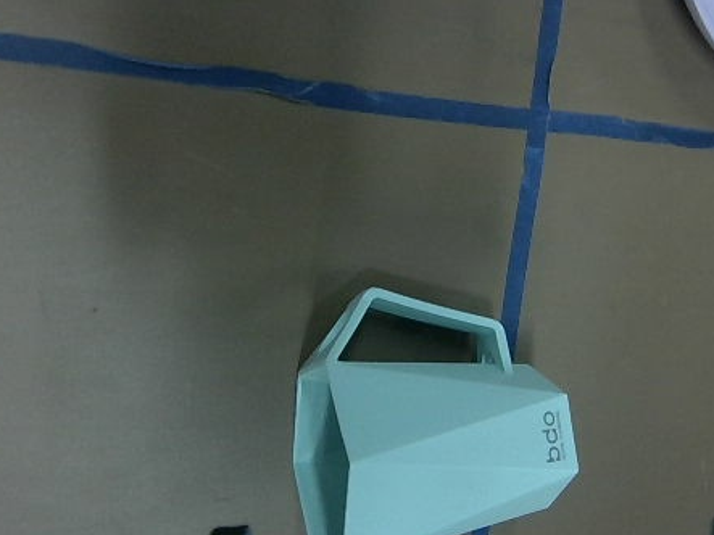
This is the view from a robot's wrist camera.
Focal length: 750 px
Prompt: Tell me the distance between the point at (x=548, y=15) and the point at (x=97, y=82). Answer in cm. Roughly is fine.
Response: 19 cm

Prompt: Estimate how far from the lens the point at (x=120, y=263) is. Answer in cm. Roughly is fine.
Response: 31 cm

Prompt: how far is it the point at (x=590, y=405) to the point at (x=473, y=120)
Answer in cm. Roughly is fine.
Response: 16 cm

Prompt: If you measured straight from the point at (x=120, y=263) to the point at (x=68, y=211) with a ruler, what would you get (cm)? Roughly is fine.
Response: 3 cm

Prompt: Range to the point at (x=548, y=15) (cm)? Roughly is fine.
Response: 33 cm

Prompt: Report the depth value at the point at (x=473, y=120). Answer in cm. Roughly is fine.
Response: 33 cm

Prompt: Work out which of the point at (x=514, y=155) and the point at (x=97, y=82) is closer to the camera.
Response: The point at (x=97, y=82)

